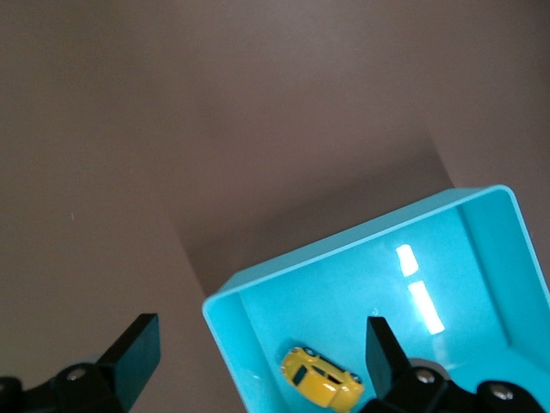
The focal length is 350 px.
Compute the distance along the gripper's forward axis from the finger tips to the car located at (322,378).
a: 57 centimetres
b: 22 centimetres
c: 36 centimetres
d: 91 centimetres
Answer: b
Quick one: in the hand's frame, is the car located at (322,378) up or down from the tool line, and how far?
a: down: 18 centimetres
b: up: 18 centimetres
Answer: a
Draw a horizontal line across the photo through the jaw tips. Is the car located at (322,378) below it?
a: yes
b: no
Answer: a
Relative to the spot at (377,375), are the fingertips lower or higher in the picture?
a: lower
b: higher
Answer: b
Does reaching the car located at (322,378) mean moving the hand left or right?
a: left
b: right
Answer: b
